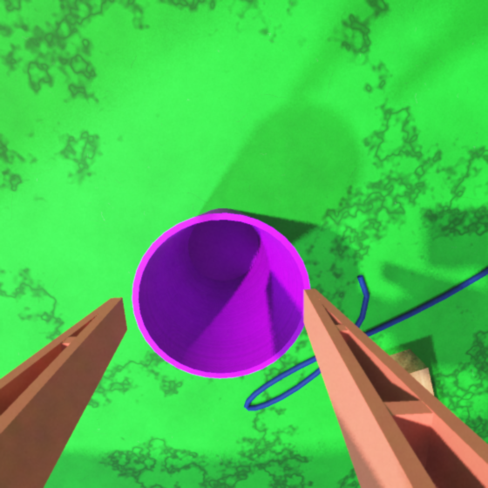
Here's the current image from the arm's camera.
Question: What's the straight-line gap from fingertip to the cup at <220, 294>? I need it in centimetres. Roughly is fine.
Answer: 14

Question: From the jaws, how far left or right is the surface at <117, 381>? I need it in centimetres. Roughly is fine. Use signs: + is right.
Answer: -10

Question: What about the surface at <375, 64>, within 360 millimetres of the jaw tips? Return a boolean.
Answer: true

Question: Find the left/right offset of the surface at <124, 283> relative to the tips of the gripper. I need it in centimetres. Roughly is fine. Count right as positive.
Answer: -8

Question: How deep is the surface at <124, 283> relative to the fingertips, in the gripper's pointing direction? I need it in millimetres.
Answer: 149

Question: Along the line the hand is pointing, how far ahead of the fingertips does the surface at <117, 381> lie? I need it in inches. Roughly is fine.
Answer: 6

